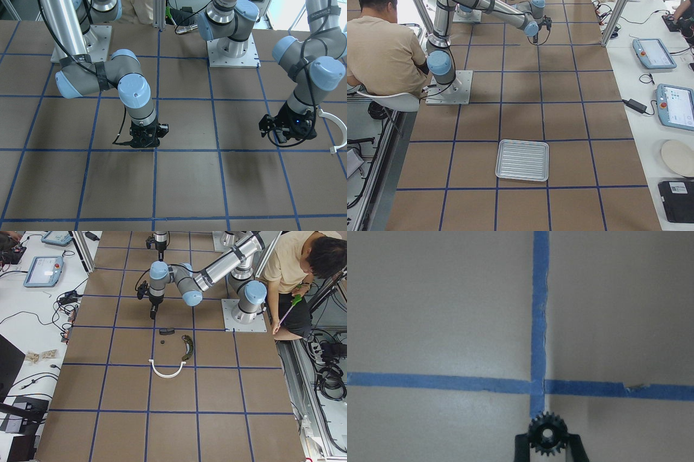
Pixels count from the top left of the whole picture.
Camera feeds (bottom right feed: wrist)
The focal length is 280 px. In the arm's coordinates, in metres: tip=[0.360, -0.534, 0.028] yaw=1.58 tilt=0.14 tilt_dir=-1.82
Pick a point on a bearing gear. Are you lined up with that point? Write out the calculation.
Bearing gear: pixel (545, 436)
Where the gripper would land: (547, 451)
Gap right in the picture ≈ 0.000 m
Gap up in the picture ≈ 0.009 m
Picture right, in the arm's axes = (cos(yaw), sin(yaw)) = (cos(1.58), sin(1.58)) = (-0.009, 1.000)
Picture up, in the arm's axes = (-sin(yaw), cos(yaw)) = (-1.000, -0.009)
Move = gap right * picture right + gap up * picture up = 0.000 * (-0.009, 1.000) + 0.009 * (-1.000, -0.009) = (-0.009, 0.000) m
New position = tip + move = (0.360, -0.534) + (-0.009, 0.000) = (0.351, -0.534) m
Length of the move = sqrt((-0.009)^2 + 0.000^2) = 0.009 m
Lined up (within 0.02 m)? 0.009 < 0.02, so yes
